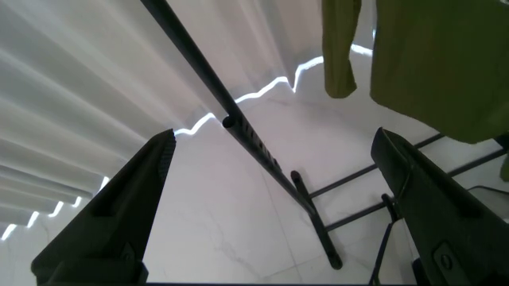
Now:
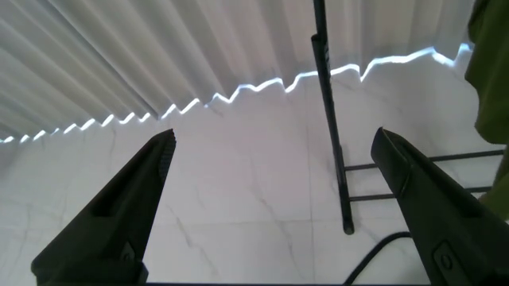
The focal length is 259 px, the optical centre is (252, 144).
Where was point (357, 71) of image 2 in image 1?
[287, 82]
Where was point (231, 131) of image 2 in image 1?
[179, 188]
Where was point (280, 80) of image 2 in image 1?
[213, 116]
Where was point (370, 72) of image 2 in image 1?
[299, 81]
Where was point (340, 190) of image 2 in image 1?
[313, 221]
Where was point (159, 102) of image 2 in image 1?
[87, 180]
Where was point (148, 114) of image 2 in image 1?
[79, 195]
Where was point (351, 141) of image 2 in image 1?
[306, 161]
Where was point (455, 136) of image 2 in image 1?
[400, 126]
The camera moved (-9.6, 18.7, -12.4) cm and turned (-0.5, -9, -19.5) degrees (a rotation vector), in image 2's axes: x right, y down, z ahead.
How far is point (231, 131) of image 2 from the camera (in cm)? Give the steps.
Same point in image 1: (179, 188)
Lens distortion: small
With the camera's turn undone = (179, 188) rotated by (0.5, 9, 19.5) degrees = (211, 165)
Disparity in y = 165 - 131 = 34 px
Pixels from centre = 165 - 144 = 21 px
Depth = (focal length * move down - pixels from centre * move ahead) / disparity = (259 * 18.7 - 21 * (-12.4)) / 34 = (4843.3 - (-260.4)) / 34 = 5103.7 / 34 = 150.1 cm
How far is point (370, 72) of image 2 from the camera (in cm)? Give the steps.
Same point in image 1: (299, 81)
Lens distortion: small
With the camera's turn undone = (299, 81) rotated by (0.5, 9, 19.5) degrees = (362, 103)
Disparity in y = 103 - 72 = 31 px
Pixels from centre = 103 - 144 = -41 px
Depth = (focal length * move down - pixels from centre * move ahead) / disparity = (259 * 18.7 - (-41) * (-12.4)) / 31 = (4843.3 - 508.4) / 31 = 4334.9 / 31 = 139.8 cm
